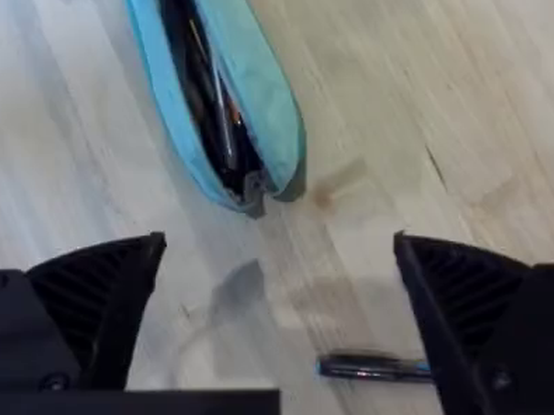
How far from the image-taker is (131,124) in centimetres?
39.8

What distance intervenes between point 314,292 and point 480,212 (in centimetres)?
13.1

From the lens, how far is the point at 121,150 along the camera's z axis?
39.7 centimetres

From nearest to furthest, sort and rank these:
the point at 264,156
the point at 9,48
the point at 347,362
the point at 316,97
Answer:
the point at 264,156
the point at 347,362
the point at 316,97
the point at 9,48

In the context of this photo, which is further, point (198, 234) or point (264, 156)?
point (198, 234)

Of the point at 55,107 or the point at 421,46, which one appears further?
the point at 55,107

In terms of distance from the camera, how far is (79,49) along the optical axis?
0.408 meters

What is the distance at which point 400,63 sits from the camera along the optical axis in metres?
0.380

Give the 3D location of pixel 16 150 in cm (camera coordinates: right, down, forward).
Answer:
(-20.7, -4.5, 40.6)

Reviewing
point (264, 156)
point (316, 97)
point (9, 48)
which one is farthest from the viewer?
point (9, 48)

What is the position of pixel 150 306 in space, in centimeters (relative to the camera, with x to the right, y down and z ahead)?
(-9.4, 7.4, 38.5)

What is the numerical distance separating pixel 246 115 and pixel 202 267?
131 mm

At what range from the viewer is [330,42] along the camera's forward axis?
1.268 feet

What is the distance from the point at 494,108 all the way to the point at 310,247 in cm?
16.6

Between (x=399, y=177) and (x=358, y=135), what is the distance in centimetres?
4.3

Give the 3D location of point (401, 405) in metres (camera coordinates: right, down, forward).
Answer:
(0.087, 0.138, 0.360)

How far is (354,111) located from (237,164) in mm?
99

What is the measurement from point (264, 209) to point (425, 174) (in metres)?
0.120

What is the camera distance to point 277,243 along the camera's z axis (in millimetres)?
378

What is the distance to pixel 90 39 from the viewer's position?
40.7cm

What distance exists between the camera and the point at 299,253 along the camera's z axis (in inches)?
14.81

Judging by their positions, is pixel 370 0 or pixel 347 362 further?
pixel 370 0

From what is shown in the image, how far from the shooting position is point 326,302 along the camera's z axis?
371 millimetres
